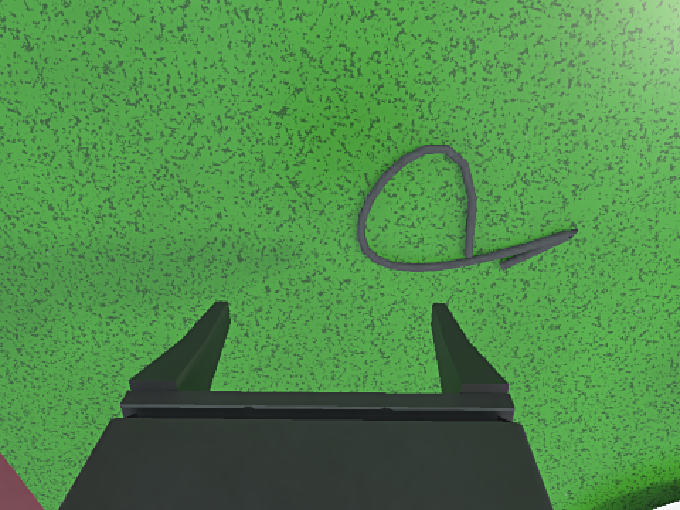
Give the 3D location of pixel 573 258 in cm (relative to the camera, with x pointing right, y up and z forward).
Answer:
(11.7, -0.2, 25.9)

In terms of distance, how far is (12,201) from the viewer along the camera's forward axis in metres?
0.258

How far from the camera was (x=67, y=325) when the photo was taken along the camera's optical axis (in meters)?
0.290

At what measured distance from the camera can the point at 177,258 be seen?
0.881 feet

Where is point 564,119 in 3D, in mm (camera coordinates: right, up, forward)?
(100, 60, 228)

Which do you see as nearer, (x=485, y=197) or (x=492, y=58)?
(x=492, y=58)

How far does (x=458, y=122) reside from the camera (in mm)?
231

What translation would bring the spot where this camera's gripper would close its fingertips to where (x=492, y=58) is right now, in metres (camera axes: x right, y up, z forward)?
(0.068, 0.104, 0.030)

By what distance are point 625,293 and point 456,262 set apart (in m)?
0.092

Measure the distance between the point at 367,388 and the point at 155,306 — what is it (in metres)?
0.127

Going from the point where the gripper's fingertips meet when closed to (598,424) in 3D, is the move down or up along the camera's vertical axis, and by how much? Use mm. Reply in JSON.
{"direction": "down", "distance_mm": 80}

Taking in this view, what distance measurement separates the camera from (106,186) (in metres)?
0.252

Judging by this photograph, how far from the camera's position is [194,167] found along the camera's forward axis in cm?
24.6

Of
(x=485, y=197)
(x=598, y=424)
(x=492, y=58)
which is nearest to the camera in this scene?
(x=492, y=58)

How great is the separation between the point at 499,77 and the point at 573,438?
22.2 cm

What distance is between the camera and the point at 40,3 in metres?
0.217

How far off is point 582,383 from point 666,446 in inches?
3.07

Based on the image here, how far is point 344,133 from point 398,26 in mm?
50

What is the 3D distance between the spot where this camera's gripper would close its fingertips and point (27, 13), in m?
0.177

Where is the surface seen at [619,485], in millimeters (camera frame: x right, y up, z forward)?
(180, -148, 330)

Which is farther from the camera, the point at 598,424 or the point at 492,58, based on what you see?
the point at 598,424

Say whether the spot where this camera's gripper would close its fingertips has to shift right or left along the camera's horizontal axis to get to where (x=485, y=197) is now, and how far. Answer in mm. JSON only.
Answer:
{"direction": "right", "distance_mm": 73}

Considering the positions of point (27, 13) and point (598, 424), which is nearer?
point (27, 13)

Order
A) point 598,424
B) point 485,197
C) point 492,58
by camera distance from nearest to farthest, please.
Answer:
point 492,58, point 485,197, point 598,424

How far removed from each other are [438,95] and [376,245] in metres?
0.077

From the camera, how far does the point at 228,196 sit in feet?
0.826

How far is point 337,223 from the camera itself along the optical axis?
0.256 meters
